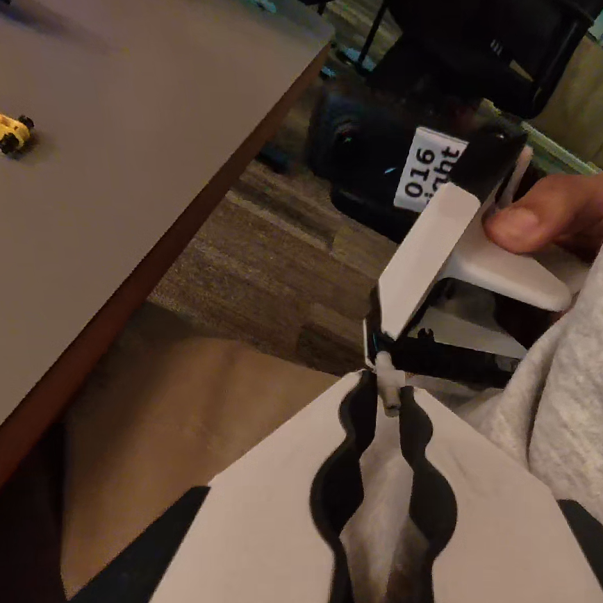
distance from camera to the spot at (96, 143), in inches? Just the number.
11.0
Is the spot at (560, 551) or is the spot at (427, 487) the farther one from the camera?
spot at (427, 487)
Can you tell if the spot at (481, 275) is closer to the camera than the spot at (212, 383)? Answer yes or no.
yes
Any idea how far the spot at (212, 383) is from the spot at (96, 143), in inches? Just the number.
4.4
What depth would a depth sensor at the camera report for the spot at (501, 228), in inches? Just the number.
7.9
